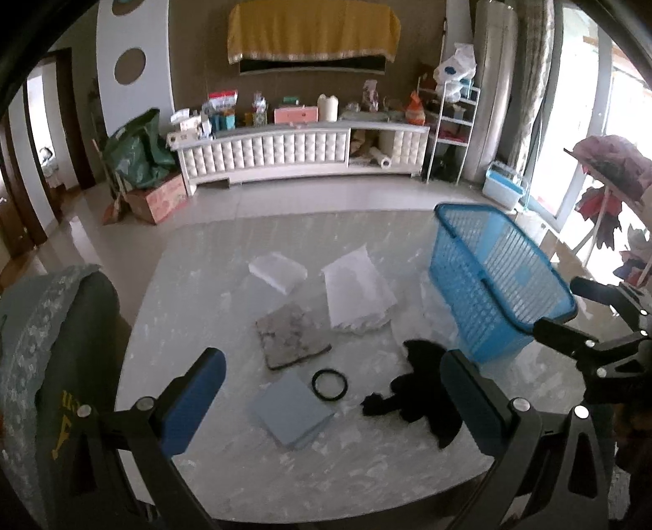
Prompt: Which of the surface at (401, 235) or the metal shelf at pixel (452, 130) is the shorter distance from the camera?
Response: The surface at (401, 235) is closer to the camera.

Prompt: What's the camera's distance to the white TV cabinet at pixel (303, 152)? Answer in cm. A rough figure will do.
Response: That's 151 cm.

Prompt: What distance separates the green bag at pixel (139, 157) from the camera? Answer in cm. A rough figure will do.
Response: Close to 106 cm.

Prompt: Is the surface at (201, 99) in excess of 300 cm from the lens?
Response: no

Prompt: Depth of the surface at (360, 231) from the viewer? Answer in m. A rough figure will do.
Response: About 0.54 m from the camera.

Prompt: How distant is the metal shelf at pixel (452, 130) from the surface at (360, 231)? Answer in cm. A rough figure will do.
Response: I'd say 165 cm.

